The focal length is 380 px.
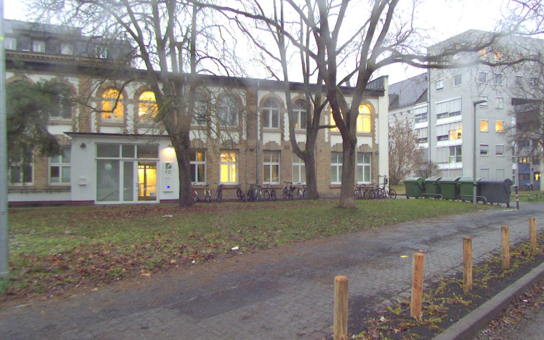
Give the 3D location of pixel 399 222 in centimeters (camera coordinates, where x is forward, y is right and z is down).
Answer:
(1085, 364, 143)

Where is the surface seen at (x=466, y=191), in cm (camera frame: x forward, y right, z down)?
(2079, 1069, 111)

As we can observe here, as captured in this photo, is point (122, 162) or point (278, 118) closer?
point (122, 162)

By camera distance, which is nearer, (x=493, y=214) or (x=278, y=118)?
(x=493, y=214)

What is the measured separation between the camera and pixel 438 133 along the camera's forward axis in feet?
177

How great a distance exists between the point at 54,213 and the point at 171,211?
4447 mm

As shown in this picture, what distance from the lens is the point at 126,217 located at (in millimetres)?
13202

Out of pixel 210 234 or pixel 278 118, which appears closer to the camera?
pixel 210 234

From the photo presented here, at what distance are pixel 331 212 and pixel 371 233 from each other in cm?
350

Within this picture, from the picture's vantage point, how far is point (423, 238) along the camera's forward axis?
8155mm

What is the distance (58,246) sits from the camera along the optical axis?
751 centimetres

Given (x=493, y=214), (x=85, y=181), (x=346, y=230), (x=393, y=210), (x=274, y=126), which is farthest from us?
(x=274, y=126)

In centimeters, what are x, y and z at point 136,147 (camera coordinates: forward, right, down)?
(2160, -758, -121)

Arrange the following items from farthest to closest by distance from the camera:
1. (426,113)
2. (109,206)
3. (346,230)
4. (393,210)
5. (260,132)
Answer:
(426,113)
(260,132)
(109,206)
(393,210)
(346,230)

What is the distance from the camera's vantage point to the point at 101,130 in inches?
903

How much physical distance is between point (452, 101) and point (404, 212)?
1736 inches

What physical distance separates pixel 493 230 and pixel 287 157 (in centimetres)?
1750

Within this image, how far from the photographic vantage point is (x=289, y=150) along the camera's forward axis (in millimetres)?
26099

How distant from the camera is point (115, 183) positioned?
906 inches

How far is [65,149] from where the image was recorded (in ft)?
74.2

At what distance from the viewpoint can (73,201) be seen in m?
20.6

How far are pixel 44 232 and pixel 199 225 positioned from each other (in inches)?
152

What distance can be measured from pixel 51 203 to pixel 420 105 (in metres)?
51.3
